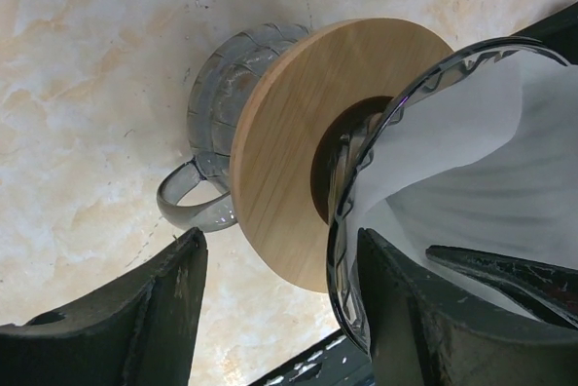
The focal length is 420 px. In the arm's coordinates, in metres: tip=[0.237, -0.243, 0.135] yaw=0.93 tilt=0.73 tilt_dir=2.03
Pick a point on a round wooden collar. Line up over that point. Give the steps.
Round wooden collar: at (355, 62)
Spot straight below the gripper: (281, 239)
Error right in the picture ≈ 0.036 m
Error up in the picture ≈ 0.062 m
Picture right, in the arm's axes = (cos(yaw), sin(yaw)) = (cos(0.93), sin(0.93)) = (0.598, 0.802)
Picture up, in the arm's axes = (-sin(yaw), cos(yaw)) = (-0.802, 0.598)
Move = error right × picture right + error up × picture up = 0.036 × (0.598, 0.802) + 0.062 × (-0.802, 0.598) = (-0.028, 0.066) m
Goal = tip + move = (0.237, -0.243) + (-0.028, 0.066) = (0.209, -0.177) m
Length of the move = √((-0.028)² + 0.066²) = 0.072 m
Lined up before the move (within 0.02 m)? 0.072 ≥ 0.02, so no
